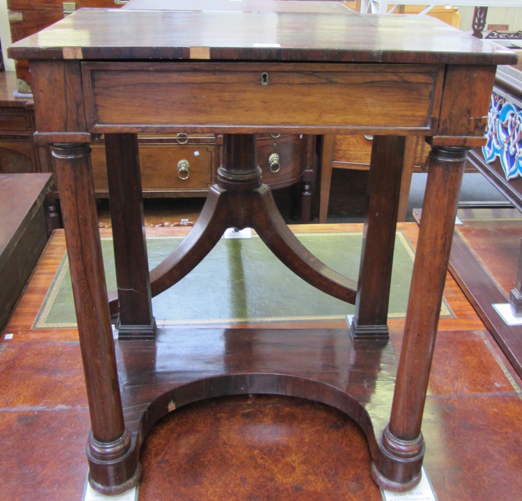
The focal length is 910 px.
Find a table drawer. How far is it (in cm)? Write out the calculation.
Pixel: (261, 93)
Opposite edges: (86, 96), (439, 96)
Span in pixels = 439 − 86 = 353 px
True span ≈ 45.3 cm
Distance from the camera = focal length × true span ÷ span in pixels = 910 × 45.3 ÷ 353 = 116.8 cm
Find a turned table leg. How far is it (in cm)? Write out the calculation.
Pixel: (94, 321)
Opposite edges: (70, 146), (117, 490)
Span in pixels = √((117 − 70)² + (490 − 146)²) = 347 px
True span ≈ 49.3 cm
Distance from the camera = focal length × true span ÷ span in pixels = 910 × 49.3 ÷ 347 = 129.3 cm
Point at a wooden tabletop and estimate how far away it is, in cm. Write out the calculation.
Pixel: (256, 38)
Opposite edges: (8, 49), (516, 57)
Span in pixels = √((516 − 8)² + (57 − 49)²) = 508 px
True span ≈ 67.5 cm
Distance from the camera = focal length × true span ÷ span in pixels = 910 × 67.5 ÷ 508 = 120.9 cm
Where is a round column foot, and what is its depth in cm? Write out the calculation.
Pixel: (398, 462)
Opposite edges: (389, 490), (405, 439)
Span in pixels = √((405 − 389)² + (490 − 439)²) = 53 px
True span ≈ 8.1 cm
Distance from the camera = focal length × true span ÷ span in pixels = 910 × 8.1 ÷ 53 = 139.1 cm
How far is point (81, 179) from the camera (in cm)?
120.9
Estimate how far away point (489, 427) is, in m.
1.537
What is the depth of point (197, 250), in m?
1.727
